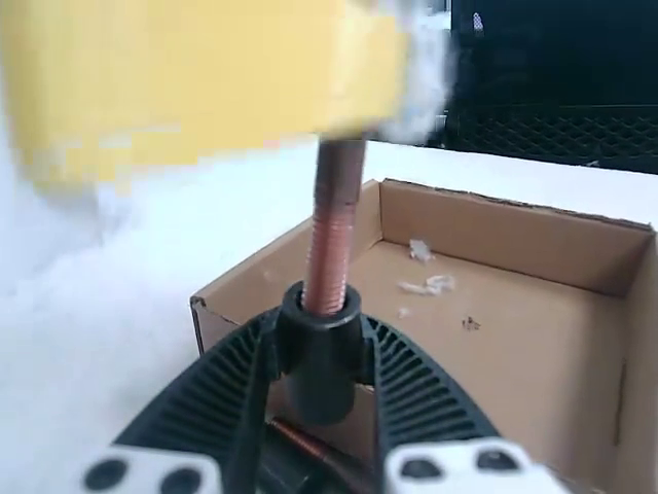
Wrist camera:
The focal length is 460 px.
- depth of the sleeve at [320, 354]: 11 cm
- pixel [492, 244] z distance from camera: 30 cm
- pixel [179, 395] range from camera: 9 cm
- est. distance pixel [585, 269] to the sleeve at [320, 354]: 23 cm
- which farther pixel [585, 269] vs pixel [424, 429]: pixel [585, 269]
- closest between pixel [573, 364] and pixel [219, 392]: pixel [219, 392]
